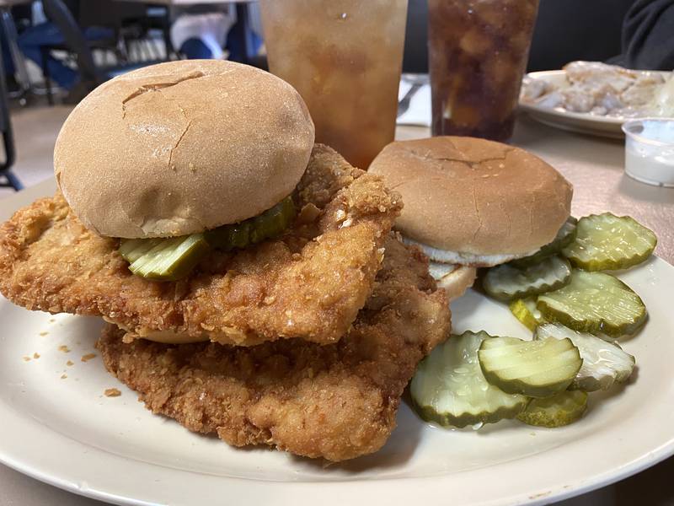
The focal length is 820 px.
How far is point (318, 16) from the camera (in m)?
0.499
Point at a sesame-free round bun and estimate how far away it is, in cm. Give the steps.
Pixel: (183, 148)
Opposite edges: (56, 174), (312, 123)
Size in pixels = √((312 - 56)² + (174 - 123)²) = 261 px
Real size ≈ 10.8 cm
Distance from the camera = focal length × real size / size in pixels = 820 × 10.8 / 261 = 33.9 cm
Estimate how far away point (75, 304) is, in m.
0.347
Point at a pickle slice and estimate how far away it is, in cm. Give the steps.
Pixel: (460, 386)
Opposite edges: (420, 363), (512, 417)
Size in pixels = √((512 - 420)² + (417 - 363)²) = 107 px
Real size ≈ 4.6 cm
Distance from the camera = focal length × real size / size in pixels = 820 × 4.6 / 107 = 35.3 cm
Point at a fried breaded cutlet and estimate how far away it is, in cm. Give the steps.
Pixel: (299, 372)
Opposite edges: (147, 405), (448, 331)
Size in pixels = √((448 - 147)² + (405 - 331)²) = 310 px
Real size ≈ 13.3 cm
Distance from the camera = focal length × real size / size in pixels = 820 × 13.3 / 310 = 35.2 cm
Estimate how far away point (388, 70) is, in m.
0.531
